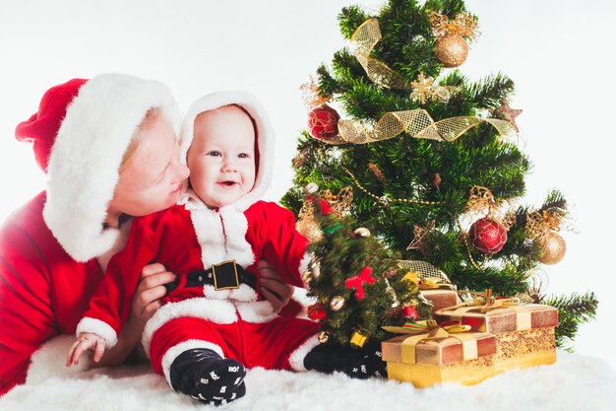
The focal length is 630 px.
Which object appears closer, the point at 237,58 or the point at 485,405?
the point at 485,405

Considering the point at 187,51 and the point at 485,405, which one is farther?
the point at 187,51

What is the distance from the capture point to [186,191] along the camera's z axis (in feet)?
4.18

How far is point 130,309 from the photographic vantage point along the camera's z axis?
4.11 ft

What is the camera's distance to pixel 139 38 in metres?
2.02

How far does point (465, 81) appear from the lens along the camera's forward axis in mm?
1784

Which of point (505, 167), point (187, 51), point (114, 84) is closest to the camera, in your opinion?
point (114, 84)

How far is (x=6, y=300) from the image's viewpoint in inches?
47.2

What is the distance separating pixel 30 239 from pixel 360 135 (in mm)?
843

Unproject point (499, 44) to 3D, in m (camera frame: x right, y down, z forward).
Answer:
(0.74, -0.62, 2.45)

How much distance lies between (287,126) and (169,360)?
4.79 ft

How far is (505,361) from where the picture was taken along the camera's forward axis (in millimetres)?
1145

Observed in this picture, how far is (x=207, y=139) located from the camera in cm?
125

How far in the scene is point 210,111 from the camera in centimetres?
127

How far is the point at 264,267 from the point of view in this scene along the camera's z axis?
1.30 metres

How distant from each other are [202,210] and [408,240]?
0.67 metres

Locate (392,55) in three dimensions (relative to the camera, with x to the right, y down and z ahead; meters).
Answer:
(0.24, -0.42, 1.78)

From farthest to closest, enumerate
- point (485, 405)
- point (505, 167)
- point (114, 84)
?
1. point (505, 167)
2. point (114, 84)
3. point (485, 405)

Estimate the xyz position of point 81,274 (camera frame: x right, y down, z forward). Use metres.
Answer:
(-0.45, 0.14, 1.25)

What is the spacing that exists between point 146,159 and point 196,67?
3.33 feet

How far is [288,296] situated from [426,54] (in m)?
0.79

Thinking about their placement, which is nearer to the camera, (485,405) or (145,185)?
(485,405)

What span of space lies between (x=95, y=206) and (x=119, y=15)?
3.60 ft
